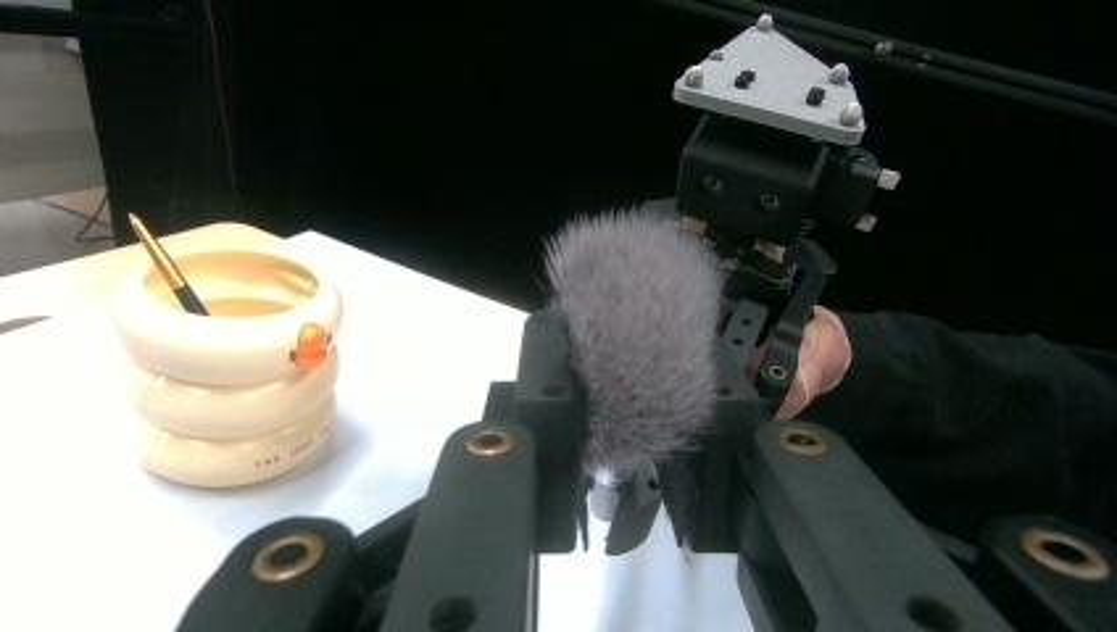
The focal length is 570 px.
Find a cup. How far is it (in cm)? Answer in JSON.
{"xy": [230, 372], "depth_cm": 25.5}
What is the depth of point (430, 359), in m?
0.44
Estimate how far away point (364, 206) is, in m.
1.18
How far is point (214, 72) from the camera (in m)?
1.22
